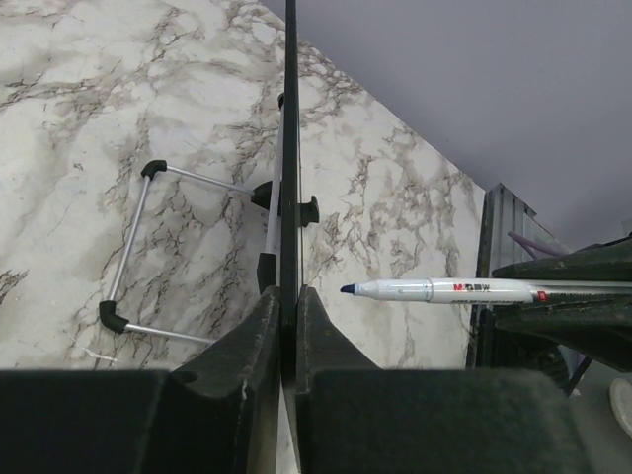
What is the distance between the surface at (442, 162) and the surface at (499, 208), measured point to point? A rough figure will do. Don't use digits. twelve centimetres
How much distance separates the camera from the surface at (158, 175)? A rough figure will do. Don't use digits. thirty-eight centimetres
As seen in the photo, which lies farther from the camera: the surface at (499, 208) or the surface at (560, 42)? the surface at (499, 208)
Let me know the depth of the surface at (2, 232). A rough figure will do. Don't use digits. twenty-nine centimetres
